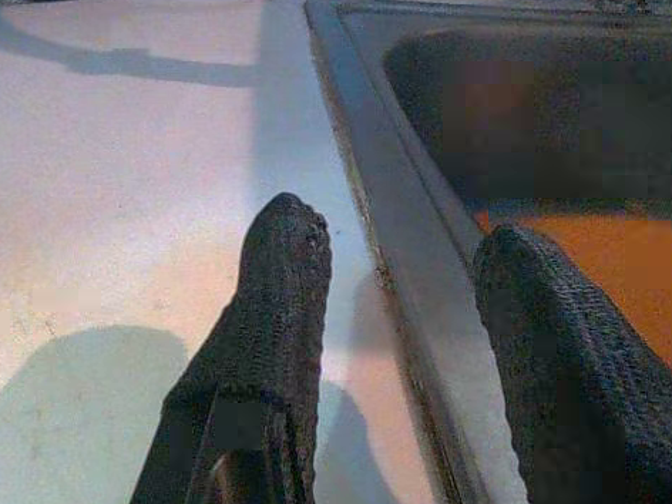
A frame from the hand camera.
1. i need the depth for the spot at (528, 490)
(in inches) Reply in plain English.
The spot at (528, 490) sits 3.1 inches from the camera.
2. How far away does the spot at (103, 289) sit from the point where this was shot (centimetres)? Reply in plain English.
The distance between the lens and the spot at (103, 289) is 15.4 centimetres.
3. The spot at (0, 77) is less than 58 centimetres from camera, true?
yep
